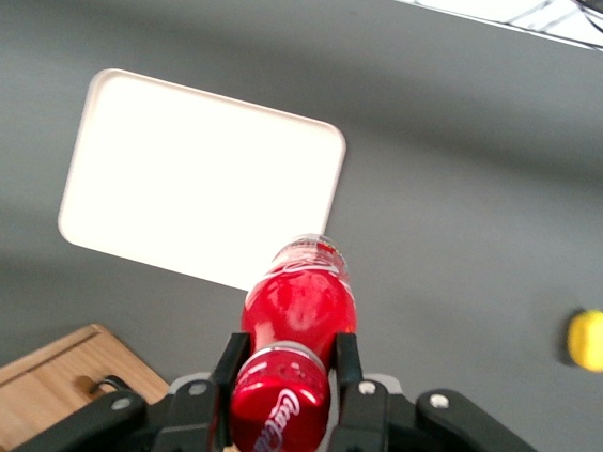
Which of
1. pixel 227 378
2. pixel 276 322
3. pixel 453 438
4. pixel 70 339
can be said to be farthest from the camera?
pixel 70 339

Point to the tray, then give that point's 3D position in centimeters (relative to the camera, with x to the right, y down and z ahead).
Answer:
(196,187), at (-15.5, -5.7, 61.1)

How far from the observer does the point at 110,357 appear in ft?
1.916

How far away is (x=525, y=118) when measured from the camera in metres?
0.592

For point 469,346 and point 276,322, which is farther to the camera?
point 469,346

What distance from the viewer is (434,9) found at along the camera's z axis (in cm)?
58.7

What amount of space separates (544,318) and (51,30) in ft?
2.781

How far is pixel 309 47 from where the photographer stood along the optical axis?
1.950ft

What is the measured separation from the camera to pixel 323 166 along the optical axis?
0.603 meters

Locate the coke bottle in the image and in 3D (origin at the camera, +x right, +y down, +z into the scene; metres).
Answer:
(295, 312), at (-0.002, 0.031, 0.149)

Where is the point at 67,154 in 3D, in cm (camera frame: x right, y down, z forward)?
(-34.6, -10.6, 61.3)

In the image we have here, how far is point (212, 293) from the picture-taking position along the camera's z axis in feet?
2.035

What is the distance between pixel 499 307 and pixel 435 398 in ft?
1.888

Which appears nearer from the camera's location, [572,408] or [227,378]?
[227,378]

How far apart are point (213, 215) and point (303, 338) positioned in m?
0.495

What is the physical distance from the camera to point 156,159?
610mm

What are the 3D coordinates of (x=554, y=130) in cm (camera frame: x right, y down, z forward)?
(37.5, -14.1, 59.2)

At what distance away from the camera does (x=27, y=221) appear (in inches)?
24.42

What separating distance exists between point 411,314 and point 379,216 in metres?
0.155
